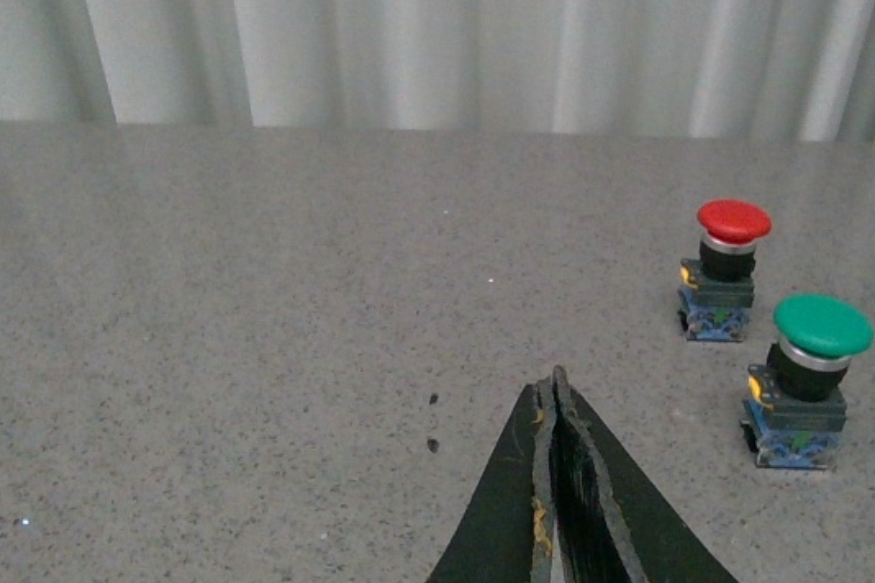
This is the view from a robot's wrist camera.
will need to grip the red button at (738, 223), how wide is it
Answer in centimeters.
around 3.6 centimetres
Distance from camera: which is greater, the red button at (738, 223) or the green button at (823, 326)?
the red button
